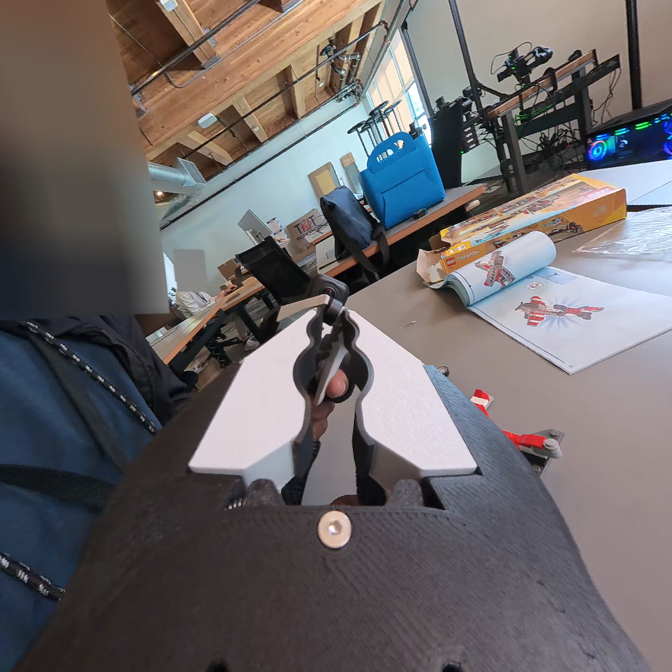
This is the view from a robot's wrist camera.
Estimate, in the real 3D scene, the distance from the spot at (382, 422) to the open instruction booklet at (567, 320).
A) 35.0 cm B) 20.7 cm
A

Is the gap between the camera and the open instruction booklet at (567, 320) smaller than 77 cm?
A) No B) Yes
B

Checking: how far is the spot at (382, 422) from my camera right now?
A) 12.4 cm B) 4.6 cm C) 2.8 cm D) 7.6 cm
D

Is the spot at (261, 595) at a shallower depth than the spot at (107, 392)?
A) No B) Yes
B

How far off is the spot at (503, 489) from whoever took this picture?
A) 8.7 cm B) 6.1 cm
B

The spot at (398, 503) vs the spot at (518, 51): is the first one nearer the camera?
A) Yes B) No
A

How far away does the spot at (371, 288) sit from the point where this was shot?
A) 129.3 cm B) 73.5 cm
B

